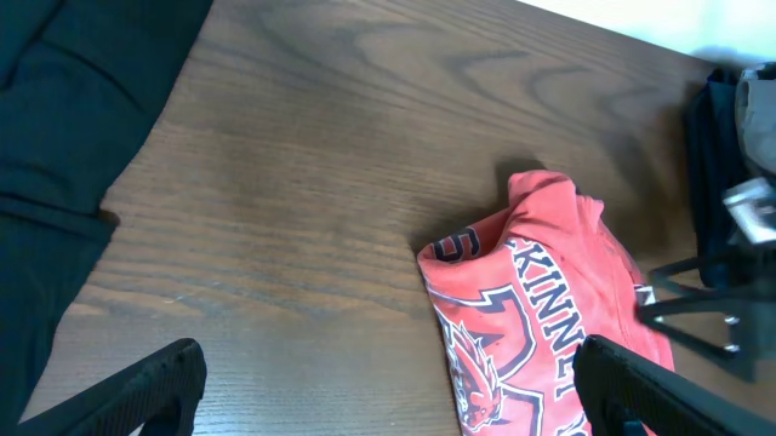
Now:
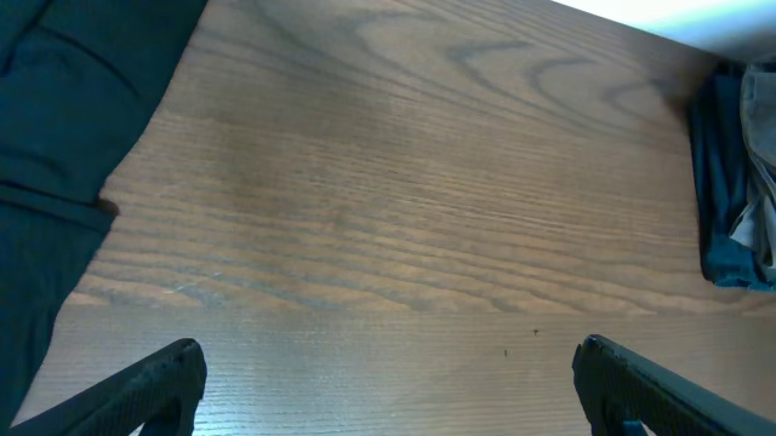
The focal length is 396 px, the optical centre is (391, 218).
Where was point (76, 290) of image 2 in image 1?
[77, 300]
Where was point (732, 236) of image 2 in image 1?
[730, 242]
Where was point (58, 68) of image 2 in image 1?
[60, 81]
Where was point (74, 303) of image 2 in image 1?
[75, 314]
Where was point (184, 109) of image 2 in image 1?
[185, 120]
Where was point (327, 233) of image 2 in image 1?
[327, 242]
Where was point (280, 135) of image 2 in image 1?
[280, 145]
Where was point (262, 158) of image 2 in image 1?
[262, 168]
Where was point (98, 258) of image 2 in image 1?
[99, 269]
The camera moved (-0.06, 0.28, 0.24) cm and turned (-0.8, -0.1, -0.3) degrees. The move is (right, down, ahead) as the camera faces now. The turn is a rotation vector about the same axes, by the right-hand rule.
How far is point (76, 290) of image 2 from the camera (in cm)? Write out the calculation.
In image 1: (77, 300)
Lens distortion: small
With the camera's turn undone = (77, 300) rotated by (0.8, 0.1, 0.3) degrees = (79, 293)
Disparity in x = 79 - 76 = 3 px, too small to triangulate
Depth: about 26.0 cm
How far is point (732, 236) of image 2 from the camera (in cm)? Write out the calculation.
In image 1: (730, 242)
Lens distortion: small
With the camera's turn undone = (730, 242) rotated by (0.8, 0.1, 0.3) degrees = (731, 238)
Disparity in y = 238 - 236 = 2 px, too small to triangulate
Depth: about 43.5 cm
